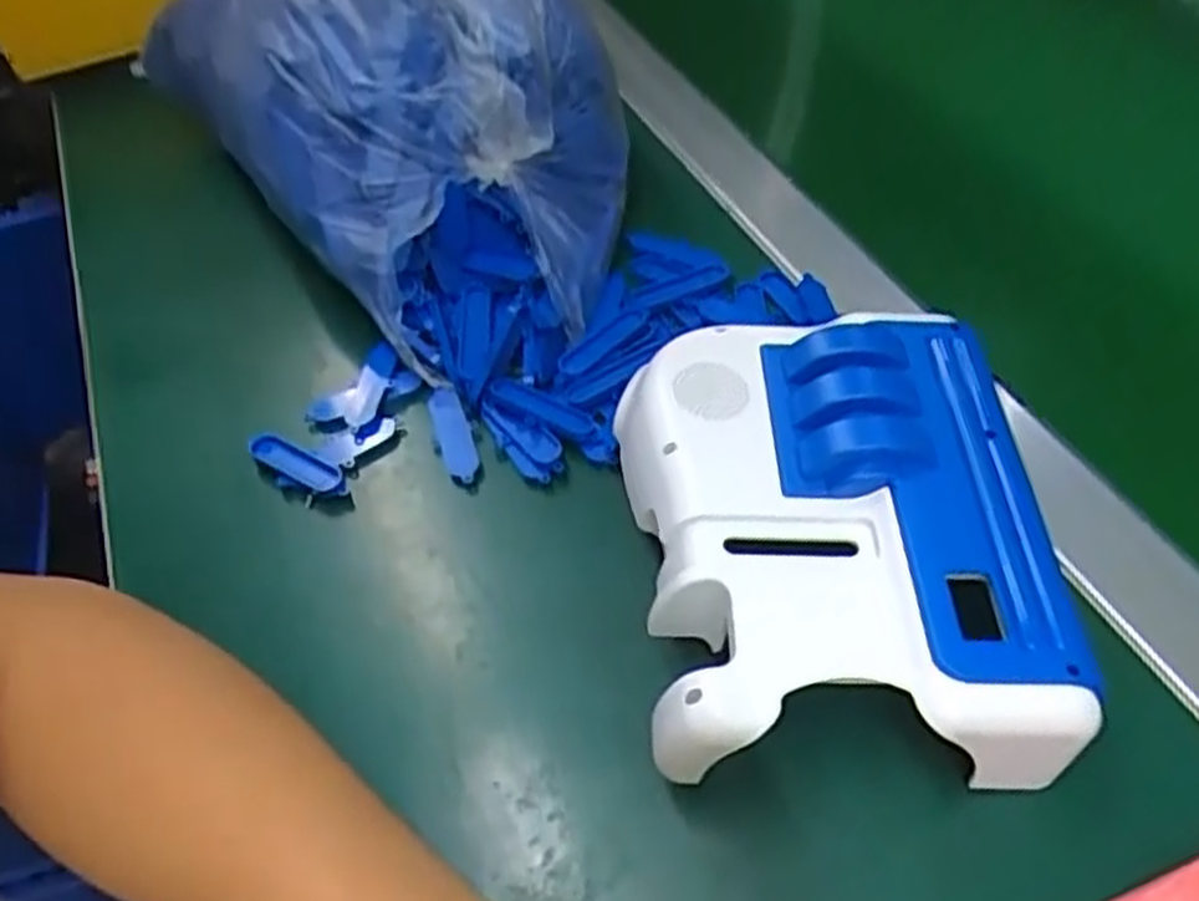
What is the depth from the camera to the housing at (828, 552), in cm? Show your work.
Opposite edges: (645, 625), (1081, 625)
Real span across the line of sight ≈ 15.4 cm
Span in pixels = 1081 − 645 = 436 px
Focal length ≈ 980 px
Depth = focal length × real span / span in pixels = 980 × 15.4 / 436 = 34.6 cm
